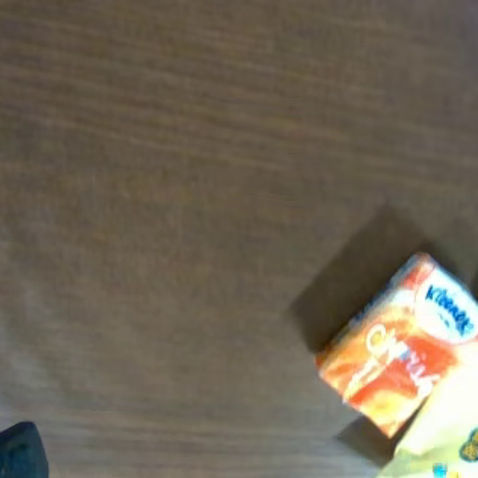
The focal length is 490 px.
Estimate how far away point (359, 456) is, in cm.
27.1
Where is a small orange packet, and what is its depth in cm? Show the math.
Location: (391, 354)
Endpoints: (347, 403), (463, 287)
Size in the image = sqrt((463 - 347)^2 + (403 - 287)^2) = 164 px
Physical size ≈ 7.6 cm
Distance = focal length * physical size / size in the image = 490 * 7.6 / 164 = 22.7 cm
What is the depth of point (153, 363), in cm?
25.5
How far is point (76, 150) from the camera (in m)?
0.232
